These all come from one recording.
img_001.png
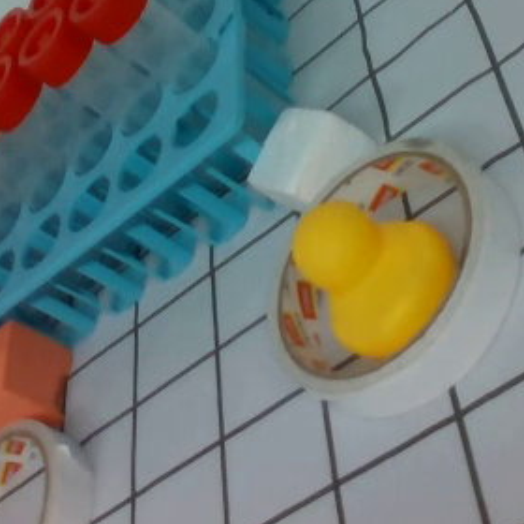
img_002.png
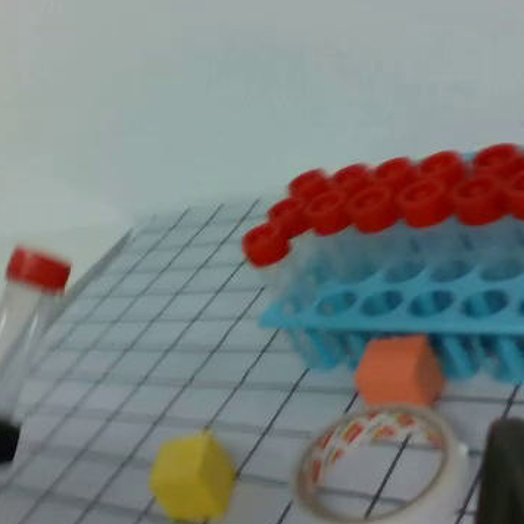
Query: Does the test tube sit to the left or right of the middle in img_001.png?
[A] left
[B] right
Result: A
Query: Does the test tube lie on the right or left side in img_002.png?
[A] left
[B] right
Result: B
